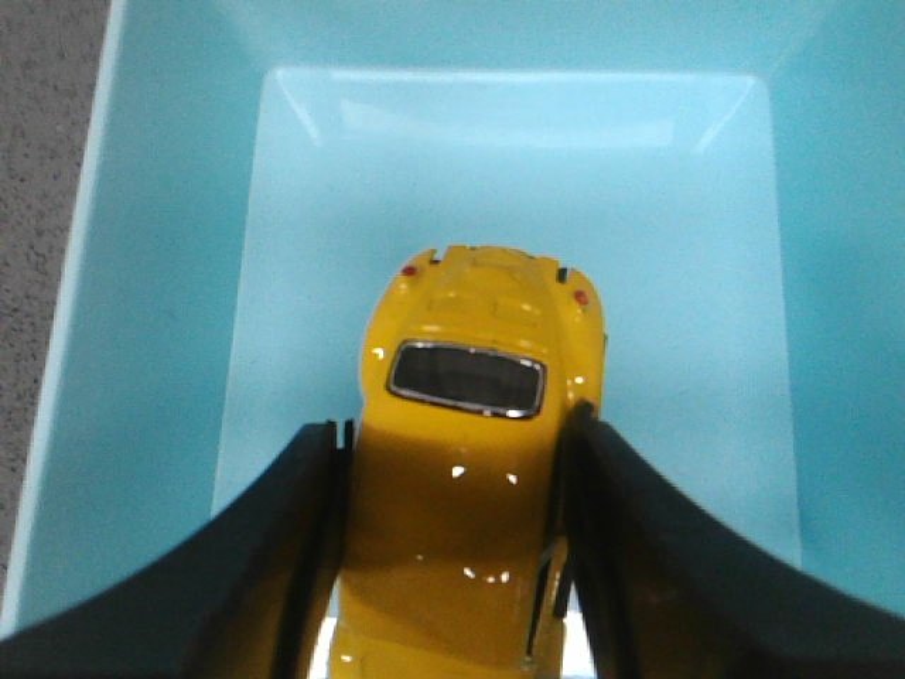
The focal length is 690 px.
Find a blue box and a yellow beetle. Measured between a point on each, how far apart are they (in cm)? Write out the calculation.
Blue box: pixel (702, 154), depth: about 29.4 cm
Yellow beetle: pixel (485, 340), depth: about 11.6 cm
Offset across the image: about 12.1 cm
Depth offset = 29.4 - 11.6 = 17.8 cm
Total distance = sqrt(offset across the image^2 + depth offset^2) = sqrt(12.1^2 + 17.8^2) = 21.5 cm
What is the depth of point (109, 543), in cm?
19.3
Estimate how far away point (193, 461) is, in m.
0.243
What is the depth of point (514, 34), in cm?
27.0
